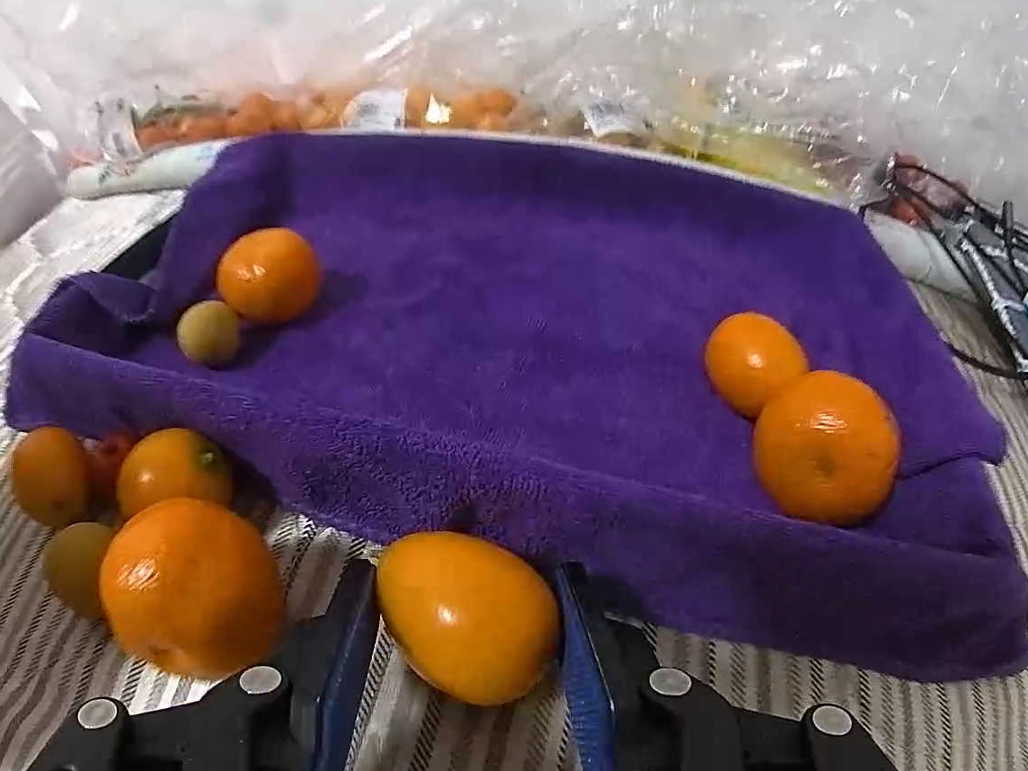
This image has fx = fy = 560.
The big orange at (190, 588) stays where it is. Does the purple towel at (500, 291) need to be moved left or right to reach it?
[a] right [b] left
[b] left
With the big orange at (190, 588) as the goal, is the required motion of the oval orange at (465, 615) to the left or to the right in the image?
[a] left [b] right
[a] left
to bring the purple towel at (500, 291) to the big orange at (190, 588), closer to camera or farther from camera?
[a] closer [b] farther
[a] closer
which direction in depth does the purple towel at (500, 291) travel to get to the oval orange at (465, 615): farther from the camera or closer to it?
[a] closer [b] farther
[a] closer
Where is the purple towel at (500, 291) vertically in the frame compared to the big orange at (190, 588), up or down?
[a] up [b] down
[a] up
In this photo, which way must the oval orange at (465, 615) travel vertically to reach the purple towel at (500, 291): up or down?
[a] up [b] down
[a] up
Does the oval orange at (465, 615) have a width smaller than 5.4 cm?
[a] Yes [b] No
[a] Yes
